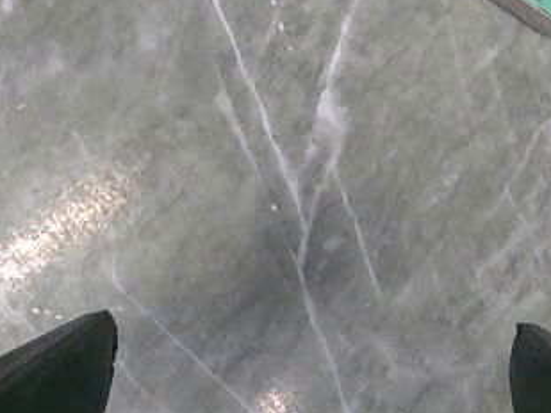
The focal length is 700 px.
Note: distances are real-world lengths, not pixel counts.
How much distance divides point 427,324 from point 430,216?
0.048 metres

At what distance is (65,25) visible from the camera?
0.934 feet

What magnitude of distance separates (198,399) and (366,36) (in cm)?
16.8

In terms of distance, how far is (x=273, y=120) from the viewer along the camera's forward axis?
0.294 meters

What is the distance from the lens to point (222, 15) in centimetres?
29.4

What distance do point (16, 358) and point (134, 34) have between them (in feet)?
0.641

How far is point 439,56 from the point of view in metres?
0.306

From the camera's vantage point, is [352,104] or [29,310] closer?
[29,310]

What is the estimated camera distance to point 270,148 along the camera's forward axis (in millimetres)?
293

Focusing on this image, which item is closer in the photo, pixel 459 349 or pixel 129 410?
pixel 129 410

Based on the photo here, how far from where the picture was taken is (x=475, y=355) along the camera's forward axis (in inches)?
11.87

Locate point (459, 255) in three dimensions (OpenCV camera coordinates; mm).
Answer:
(81, 22, 303)

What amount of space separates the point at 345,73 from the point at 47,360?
210mm

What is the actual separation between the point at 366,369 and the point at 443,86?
128 millimetres

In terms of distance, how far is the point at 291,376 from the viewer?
0.289 m

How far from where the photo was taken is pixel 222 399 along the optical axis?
11.21 inches

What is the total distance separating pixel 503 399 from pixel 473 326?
37 millimetres

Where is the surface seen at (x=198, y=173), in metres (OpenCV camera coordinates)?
(-0.030, -0.013, 0.289)

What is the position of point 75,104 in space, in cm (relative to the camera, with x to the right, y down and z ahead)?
(-7.7, -4.0, 28.3)

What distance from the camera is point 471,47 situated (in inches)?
12.15
